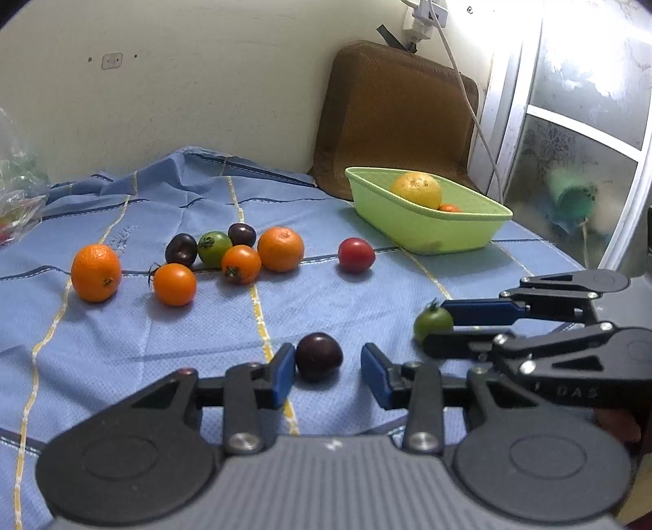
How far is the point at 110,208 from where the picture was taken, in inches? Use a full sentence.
Relative to the camera, the point at 110,208 sits at a depth of 12.2 in.
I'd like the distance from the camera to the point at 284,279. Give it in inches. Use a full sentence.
The estimated depth of the point at 284,279 from the camera is 9.3 in.
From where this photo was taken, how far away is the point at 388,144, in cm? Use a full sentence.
The distance from the camera to the point at 388,144 is 52.6 cm.
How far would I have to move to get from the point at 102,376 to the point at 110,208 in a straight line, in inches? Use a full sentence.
A straight line from the point at 102,376 to the point at 110,208 would be 11.3 in long.
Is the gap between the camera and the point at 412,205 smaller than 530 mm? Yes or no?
yes
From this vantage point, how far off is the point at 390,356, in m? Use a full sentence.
The point at 390,356 is at a depth of 0.184 m.
